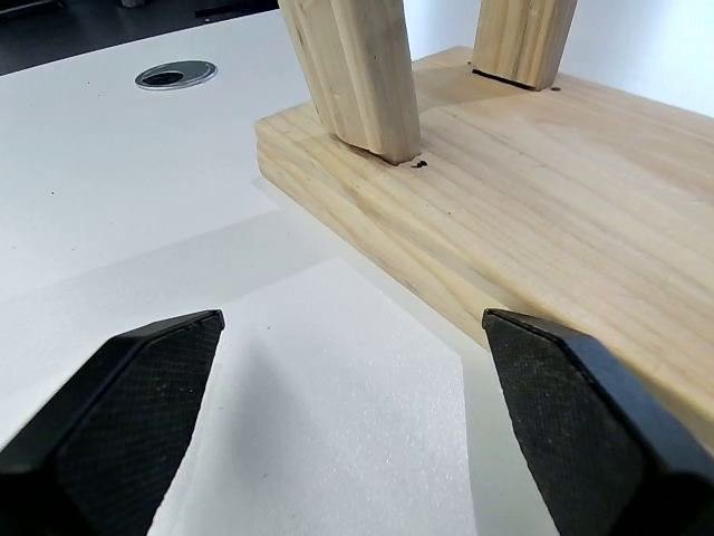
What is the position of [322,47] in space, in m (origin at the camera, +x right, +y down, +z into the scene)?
(-0.013, -0.093, 0.129)

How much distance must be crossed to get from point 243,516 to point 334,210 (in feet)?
0.377

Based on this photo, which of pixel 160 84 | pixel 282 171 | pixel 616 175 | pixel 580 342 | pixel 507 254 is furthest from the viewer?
pixel 160 84

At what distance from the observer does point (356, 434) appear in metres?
0.098

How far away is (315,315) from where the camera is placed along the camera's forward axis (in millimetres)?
126

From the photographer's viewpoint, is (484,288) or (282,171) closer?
(484,288)

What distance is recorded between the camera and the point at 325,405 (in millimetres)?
104

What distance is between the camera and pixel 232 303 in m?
0.130

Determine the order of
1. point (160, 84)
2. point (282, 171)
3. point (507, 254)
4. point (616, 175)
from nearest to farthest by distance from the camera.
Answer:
point (507, 254) → point (616, 175) → point (282, 171) → point (160, 84)

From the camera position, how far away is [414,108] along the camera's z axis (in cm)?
13.3

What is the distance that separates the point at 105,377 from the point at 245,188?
0.456ft

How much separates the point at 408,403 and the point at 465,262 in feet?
0.158

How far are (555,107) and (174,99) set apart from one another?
0.247 m

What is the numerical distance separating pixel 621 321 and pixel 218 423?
11.7cm

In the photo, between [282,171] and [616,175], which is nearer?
[616,175]

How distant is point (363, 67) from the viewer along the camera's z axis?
4.68 inches

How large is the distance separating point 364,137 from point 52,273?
14.1cm

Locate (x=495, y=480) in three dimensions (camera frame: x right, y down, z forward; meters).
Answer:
(0.036, 0.049, 0.089)

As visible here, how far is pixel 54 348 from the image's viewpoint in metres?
0.117

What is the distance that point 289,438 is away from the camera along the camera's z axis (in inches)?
3.85

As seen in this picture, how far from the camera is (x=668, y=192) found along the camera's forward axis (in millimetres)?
125

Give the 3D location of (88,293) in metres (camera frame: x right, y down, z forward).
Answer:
(-0.105, 0.000, 0.133)

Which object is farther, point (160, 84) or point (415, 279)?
point (160, 84)
